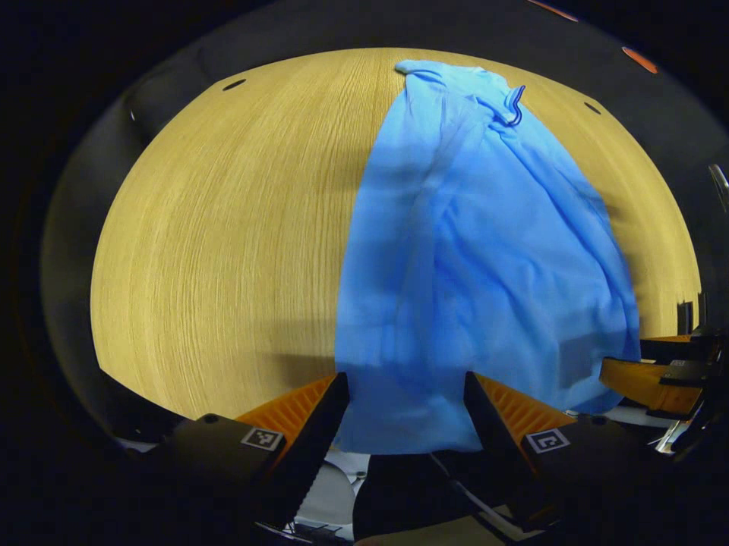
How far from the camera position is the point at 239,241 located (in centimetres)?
20.5

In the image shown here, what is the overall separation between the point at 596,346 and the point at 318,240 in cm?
27.7

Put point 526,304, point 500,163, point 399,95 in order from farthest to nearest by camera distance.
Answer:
1. point 399,95
2. point 500,163
3. point 526,304

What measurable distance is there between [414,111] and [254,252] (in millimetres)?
261

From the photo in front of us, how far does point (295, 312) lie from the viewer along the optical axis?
7.26 inches

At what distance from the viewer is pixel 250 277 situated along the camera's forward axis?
0.639 ft

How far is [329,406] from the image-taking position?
120 millimetres

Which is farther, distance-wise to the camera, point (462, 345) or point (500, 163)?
point (500, 163)

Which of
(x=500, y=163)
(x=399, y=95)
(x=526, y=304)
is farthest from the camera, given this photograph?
(x=399, y=95)

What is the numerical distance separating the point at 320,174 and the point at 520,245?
0.197 meters

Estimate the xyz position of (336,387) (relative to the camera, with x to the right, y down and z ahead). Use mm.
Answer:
(-21, 81, 137)

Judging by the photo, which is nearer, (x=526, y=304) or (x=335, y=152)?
(x=526, y=304)

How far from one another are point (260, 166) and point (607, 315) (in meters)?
0.397

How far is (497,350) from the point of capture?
0.511 feet

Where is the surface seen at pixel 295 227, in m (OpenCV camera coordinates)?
(-0.060, -0.044, 0.201)

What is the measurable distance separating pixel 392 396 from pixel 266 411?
0.096 m

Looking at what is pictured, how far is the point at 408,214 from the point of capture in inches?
7.44

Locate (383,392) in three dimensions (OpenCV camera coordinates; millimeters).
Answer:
(11, 101, 160)

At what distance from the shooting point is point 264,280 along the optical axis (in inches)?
7.59

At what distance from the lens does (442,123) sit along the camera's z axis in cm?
21.7

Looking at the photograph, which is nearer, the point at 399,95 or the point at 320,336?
the point at 320,336

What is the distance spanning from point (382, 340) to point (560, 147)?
34.7 cm

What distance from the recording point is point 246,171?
0.229m
